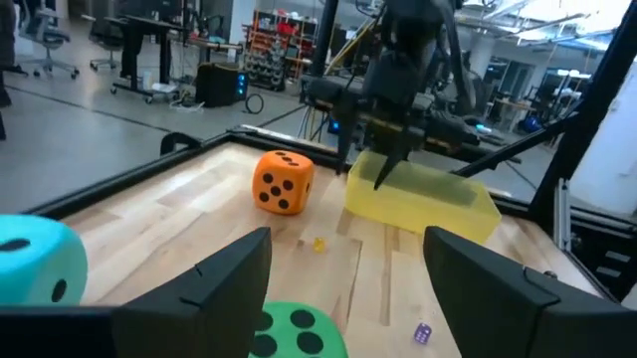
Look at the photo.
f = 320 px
**If a sheet slid horizontally across the camera's lens and covered the tiny purple die at pixel (423,331) before the green die at pixel (297,333), which side did it come in from, left or right?
A. left
B. right**
B

**Suppose someone nudged the tiny purple die at pixel (423,331) closer to the gripper. In the camera's view, would it shift left or right?
A. right
B. left**
B

**For someone standing in front of the camera and facing it, is the yellow tray at pixel (423,198) to their right or left?
A. left
B. right**
A

**With respect to the orange die at pixel (284,172), does a rightward slide of the gripper in the camera image move it away from it or toward it?
A. away from it
B. toward it**
A

**If the orange die at pixel (284,172) were put where the green die at pixel (297,333) is and the green die at pixel (297,333) where the orange die at pixel (284,172) is, would the green die at pixel (297,333) be moving toward the camera?
A. yes
B. no**
B

**If this scene were split into depth-ordered layers for compositing, would the layer for the orange die at pixel (284,172) sit below the layer for the green die at pixel (297,333)?
A. yes
B. no**
A

